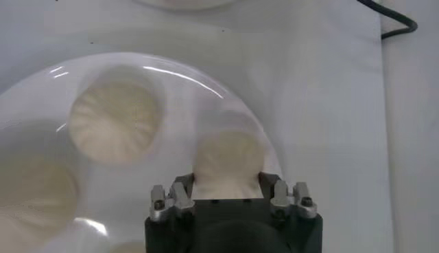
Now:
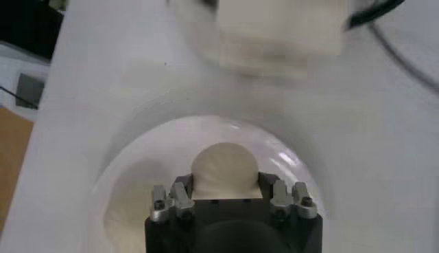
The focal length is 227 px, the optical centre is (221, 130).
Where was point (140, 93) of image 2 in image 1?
[22, 35]
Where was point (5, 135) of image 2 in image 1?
out of view
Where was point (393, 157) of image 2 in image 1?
[339, 93]
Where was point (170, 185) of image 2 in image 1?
[77, 151]
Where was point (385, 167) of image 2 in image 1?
[333, 104]
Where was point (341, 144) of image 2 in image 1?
[286, 84]
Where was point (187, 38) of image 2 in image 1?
out of view
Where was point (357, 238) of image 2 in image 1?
[315, 184]
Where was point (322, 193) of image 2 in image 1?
[272, 140]
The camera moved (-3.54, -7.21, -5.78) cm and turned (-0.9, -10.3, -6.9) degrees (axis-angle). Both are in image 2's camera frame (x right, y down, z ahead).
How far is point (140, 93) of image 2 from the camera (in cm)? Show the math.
Same point in image 1: (22, 35)
Lens distortion: small
Without the rotation = (22, 35) rotated by (0.9, 10.3, 6.9) degrees = (95, 24)
Parallax in y = 24 - 93 = -69 px
Pixels from centre = 24 - 130 = -106 px
Depth = (focal length × move down - pixels from centre × move ahead) / parallax = (227 × (-7.21) - (-106) × (-5.78)) / (-69) = (-1636.67 - 612.68) / (-69) = -2249.35 / (-69) = 32.6 cm
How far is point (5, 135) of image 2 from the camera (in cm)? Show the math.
Same point in image 1: out of view, so can't triangulate
Estimated depth ≈ 102.3 cm
